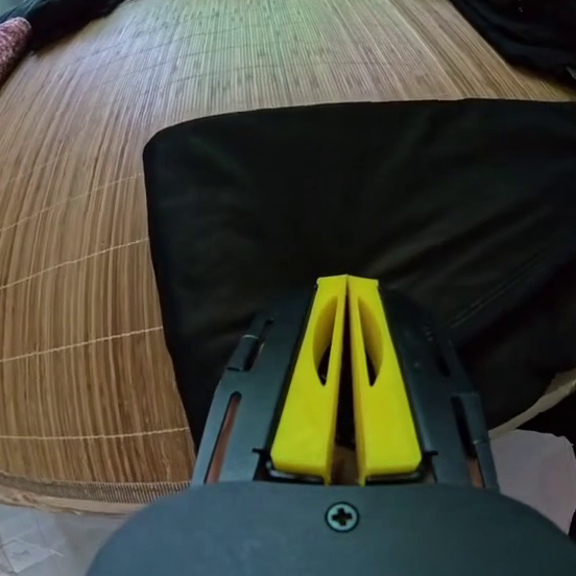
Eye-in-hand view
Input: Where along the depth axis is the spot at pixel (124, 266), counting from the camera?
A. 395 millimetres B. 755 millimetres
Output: A.
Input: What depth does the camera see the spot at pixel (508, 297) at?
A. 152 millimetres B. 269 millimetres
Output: B.
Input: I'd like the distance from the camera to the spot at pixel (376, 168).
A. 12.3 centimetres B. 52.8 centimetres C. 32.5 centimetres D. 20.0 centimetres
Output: C.
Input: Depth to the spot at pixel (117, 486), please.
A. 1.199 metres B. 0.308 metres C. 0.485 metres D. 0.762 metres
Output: B.
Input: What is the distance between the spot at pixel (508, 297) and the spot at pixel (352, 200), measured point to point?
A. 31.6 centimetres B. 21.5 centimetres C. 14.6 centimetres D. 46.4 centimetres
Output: B.
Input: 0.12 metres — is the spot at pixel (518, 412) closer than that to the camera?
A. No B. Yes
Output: A.
